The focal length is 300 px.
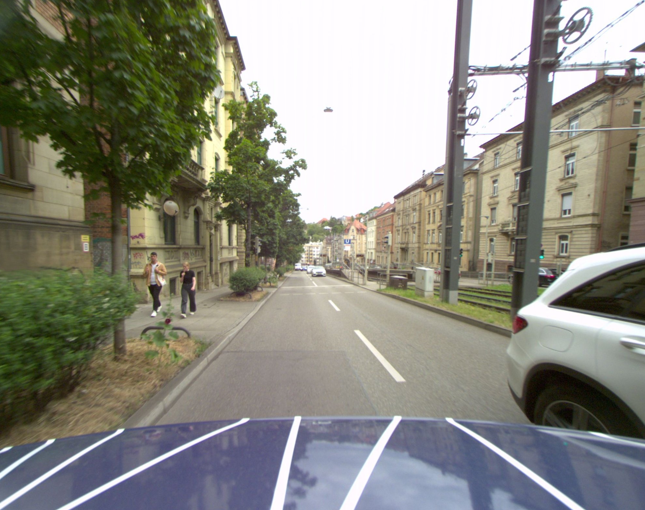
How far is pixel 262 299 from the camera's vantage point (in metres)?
12.9

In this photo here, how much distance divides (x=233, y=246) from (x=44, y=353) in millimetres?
21880

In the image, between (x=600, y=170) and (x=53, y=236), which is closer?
(x=53, y=236)

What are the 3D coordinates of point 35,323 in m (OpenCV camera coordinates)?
(-2.02, 0.48, 1.88)

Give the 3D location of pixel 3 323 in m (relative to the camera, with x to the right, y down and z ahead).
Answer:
(-2.28, 0.48, 1.89)

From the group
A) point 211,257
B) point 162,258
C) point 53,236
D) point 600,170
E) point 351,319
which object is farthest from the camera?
point 600,170

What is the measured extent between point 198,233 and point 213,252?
2469mm

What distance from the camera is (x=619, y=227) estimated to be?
25.9m

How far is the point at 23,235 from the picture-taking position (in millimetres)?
5065

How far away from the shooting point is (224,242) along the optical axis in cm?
2002

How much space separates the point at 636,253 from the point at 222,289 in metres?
28.3

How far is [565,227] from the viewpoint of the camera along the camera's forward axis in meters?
27.8

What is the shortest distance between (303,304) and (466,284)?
32.0 ft

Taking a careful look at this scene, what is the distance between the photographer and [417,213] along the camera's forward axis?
61.3m

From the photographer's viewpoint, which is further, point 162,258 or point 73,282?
point 162,258

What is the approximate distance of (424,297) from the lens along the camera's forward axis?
1176 centimetres

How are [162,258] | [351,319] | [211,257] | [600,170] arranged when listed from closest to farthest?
[351,319] < [162,258] < [211,257] < [600,170]

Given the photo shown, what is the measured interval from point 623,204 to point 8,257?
36285mm

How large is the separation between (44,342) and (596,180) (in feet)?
111

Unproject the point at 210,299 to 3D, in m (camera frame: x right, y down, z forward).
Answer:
(-5.05, 1.98, 12.65)

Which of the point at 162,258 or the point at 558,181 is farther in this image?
the point at 558,181

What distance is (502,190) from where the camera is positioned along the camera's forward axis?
36.4 meters

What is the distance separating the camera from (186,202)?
42.3 ft
